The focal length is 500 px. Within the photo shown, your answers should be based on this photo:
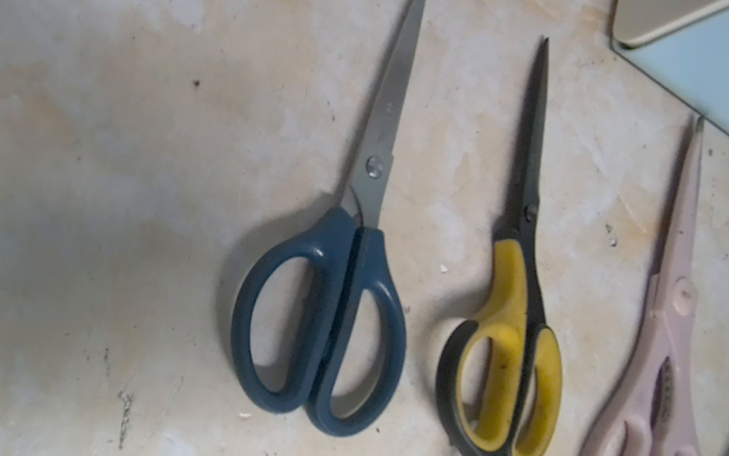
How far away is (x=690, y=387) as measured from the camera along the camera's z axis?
293mm

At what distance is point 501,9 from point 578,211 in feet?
0.293

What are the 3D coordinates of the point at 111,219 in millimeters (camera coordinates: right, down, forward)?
(-77, -3, 141)

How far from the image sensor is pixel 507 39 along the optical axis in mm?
245

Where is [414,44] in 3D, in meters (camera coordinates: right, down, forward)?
(0.016, -0.065, 0.213)

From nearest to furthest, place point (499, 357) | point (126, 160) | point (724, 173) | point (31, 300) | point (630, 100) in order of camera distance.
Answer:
point (31, 300), point (126, 160), point (499, 357), point (630, 100), point (724, 173)

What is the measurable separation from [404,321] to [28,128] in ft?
0.451

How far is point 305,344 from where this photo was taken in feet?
0.540

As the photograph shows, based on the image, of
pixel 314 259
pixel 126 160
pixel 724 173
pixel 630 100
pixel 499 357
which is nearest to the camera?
pixel 126 160

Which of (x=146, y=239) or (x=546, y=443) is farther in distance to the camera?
(x=546, y=443)

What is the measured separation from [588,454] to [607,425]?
1.5 centimetres

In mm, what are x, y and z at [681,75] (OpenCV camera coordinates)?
(136, -62, 282)

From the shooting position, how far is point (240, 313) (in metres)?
0.153

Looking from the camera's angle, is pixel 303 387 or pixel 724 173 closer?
pixel 303 387

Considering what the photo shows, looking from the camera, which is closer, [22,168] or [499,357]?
[22,168]

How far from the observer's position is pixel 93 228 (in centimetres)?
13.8

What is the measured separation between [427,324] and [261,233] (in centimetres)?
7.6

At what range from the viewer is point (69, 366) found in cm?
12.8

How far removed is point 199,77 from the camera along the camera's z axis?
0.536 feet

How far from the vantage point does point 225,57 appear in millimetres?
170

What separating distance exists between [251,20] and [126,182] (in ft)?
0.230

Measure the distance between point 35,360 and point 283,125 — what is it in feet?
0.358

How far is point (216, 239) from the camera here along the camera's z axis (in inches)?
6.29
